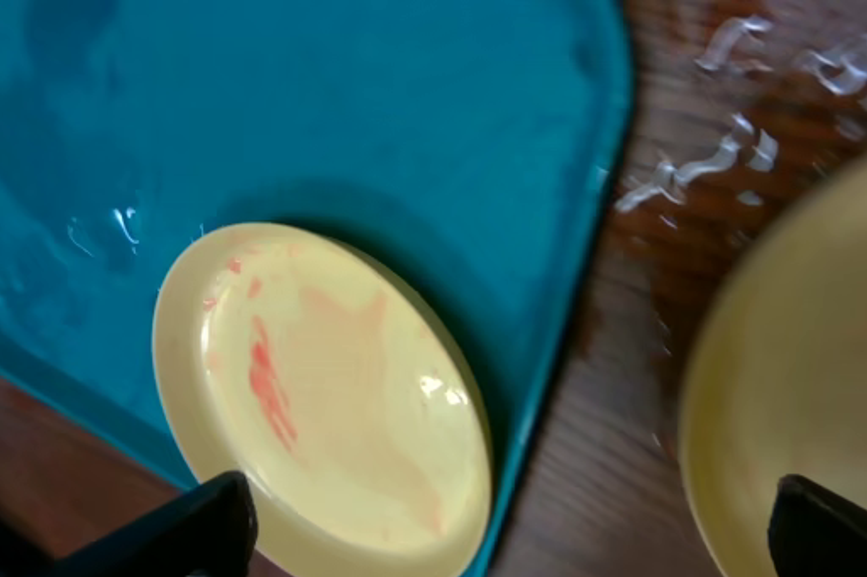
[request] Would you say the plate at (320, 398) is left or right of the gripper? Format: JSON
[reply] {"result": "left"}
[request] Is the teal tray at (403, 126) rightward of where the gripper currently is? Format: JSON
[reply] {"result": false}
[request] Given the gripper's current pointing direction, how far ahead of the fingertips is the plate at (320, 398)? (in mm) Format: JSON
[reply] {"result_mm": 152}
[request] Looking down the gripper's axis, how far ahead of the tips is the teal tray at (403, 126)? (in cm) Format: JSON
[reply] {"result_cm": 14.0}
